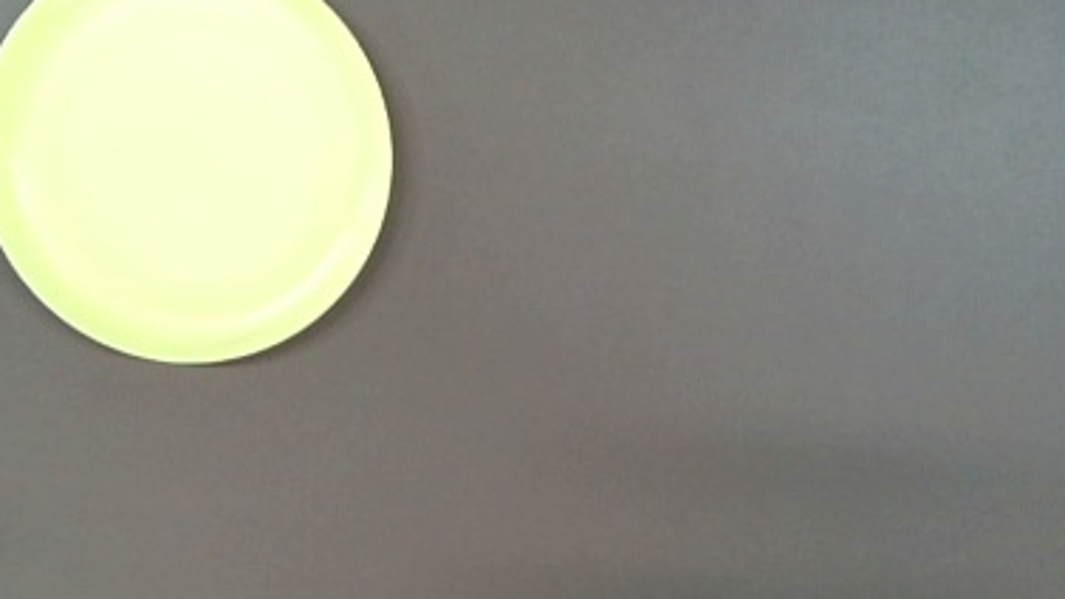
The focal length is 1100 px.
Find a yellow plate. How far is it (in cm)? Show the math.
Position in the image: (187, 153)
Edge pixels: (33, 2), (335, 304)
Apparent size = √((335 − 33)² + (304 − 2)²) = 427 px
Physical size ≈ 18.6 cm
Depth = focal length × physical size / apparent size = 1100 × 18.6 / 427 = 47.9 cm
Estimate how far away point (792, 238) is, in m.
0.52
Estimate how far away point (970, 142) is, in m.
0.51
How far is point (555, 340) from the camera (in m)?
0.53
